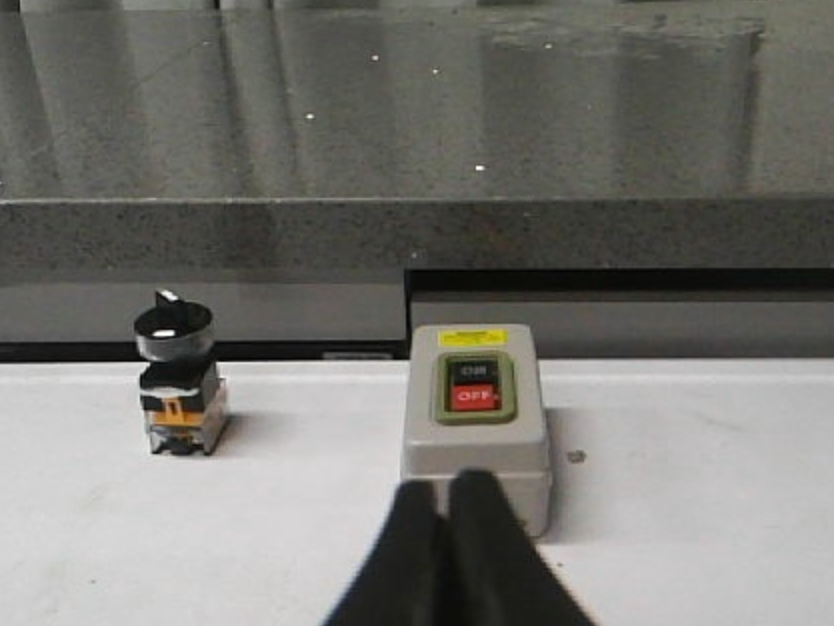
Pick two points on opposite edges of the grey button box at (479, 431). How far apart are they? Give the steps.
Real size ≈ 5.7 cm
Opposite edges: (405, 431), (549, 431)
Apparent size = 549 − 405 = 144 px
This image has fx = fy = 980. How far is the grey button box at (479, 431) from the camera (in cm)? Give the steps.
Distance from the camera = focal length × real size / apparent size = 980 × 5.7 / 144 = 38.8 cm
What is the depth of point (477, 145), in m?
0.587
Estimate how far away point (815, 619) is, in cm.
35.9
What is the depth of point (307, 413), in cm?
49.7
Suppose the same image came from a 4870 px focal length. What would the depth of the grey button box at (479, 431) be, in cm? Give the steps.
Distance from the camera = focal length × real size / apparent size = 4870 × 5.7 / 144 = 192.8 cm
